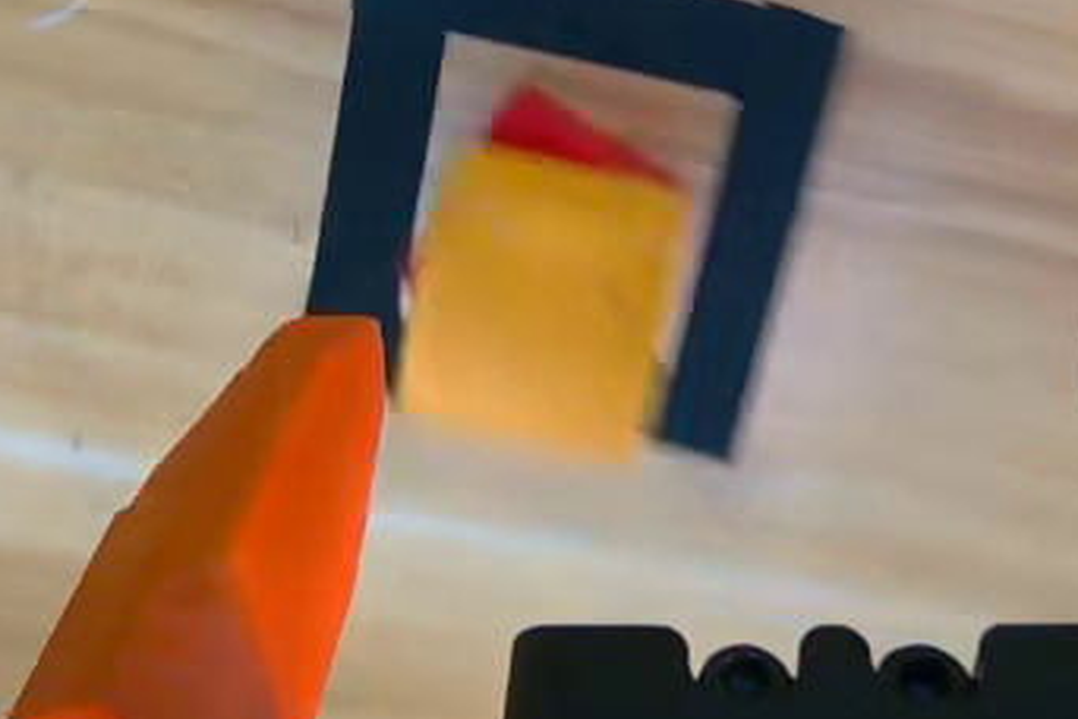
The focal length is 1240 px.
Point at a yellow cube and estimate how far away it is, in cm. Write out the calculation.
Position in the image: (550, 260)
Edges: (515, 438), (568, 162)
Apparent span = √((568 − 515)² + (438 − 162)²) = 281 px
Real span ≈ 4.6 cm
Distance from the camera = focal length × real span / apparent span = 1240 × 4.6 / 281 = 20.3 cm
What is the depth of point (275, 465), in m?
0.110
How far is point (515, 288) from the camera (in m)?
0.192
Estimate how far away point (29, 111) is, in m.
0.260
